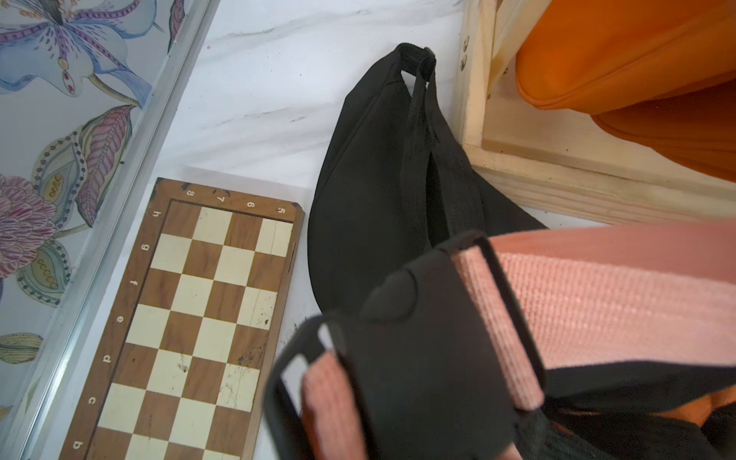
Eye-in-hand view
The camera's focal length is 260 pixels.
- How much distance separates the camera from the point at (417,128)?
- The scene depth at the point at (417,128) is 20.0 cm.
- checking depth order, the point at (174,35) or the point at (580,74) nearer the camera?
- Comparing the point at (174,35) and the point at (580,74), the smaller distance from the camera belongs to the point at (580,74).
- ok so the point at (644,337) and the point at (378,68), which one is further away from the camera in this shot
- Seen from the camera, of the point at (644,337) and the point at (378,68) the further one is the point at (378,68).
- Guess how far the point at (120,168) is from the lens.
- Along the camera's viewing axis, the point at (120,168) is 29.7 cm out.
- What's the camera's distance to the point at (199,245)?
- The camera is separated from the point at (199,245) by 20.0 cm.
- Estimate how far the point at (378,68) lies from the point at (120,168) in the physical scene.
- Measured point to point, the point at (120,168) and the point at (378,68) are 31.0 cm apart.
